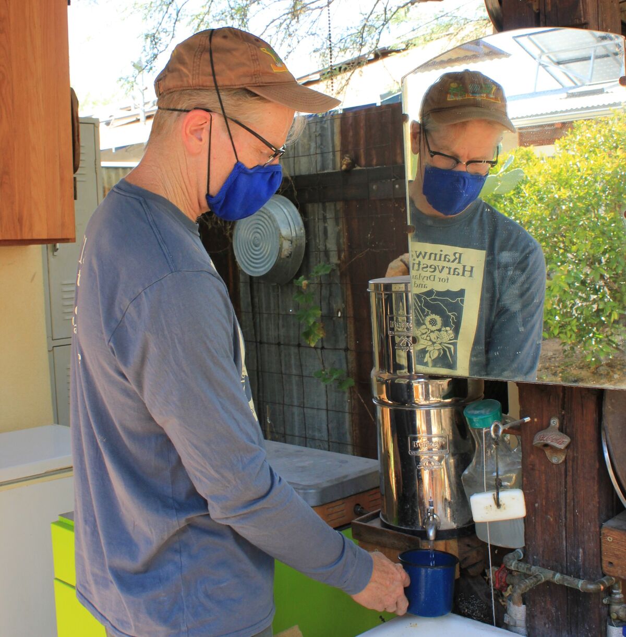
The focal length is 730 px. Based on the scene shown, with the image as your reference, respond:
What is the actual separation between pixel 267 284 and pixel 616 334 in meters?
3.71

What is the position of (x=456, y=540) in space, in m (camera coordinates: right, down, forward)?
(0.33, 0.52, 1.69)

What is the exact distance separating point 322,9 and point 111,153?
3.29 metres

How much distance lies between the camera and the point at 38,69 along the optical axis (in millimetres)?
2584

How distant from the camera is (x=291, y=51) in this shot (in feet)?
15.9

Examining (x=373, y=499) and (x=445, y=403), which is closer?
(x=445, y=403)

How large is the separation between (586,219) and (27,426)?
2704 mm

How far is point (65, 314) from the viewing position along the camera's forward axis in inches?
157

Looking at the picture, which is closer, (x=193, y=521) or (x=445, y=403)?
(x=193, y=521)

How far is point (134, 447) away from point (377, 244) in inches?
124

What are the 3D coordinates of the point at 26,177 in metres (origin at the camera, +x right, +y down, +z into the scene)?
(-1.03, -0.51, 2.61)

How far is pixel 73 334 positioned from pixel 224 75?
553 millimetres

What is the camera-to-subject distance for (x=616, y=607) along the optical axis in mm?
1496

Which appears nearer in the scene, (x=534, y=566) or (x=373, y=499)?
(x=534, y=566)

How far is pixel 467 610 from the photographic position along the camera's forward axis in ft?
5.57

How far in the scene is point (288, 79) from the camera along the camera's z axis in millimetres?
1361

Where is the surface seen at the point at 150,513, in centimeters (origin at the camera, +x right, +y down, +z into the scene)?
(-28, 33, 124)

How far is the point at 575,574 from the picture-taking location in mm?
1551

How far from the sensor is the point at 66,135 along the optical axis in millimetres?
2695

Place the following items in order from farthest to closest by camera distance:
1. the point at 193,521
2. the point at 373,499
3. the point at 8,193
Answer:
1. the point at 8,193
2. the point at 373,499
3. the point at 193,521

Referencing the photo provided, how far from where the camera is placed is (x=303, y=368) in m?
4.85

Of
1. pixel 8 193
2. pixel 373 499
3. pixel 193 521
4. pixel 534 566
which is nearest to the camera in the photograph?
pixel 193 521

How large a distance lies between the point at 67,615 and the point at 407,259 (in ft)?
4.56
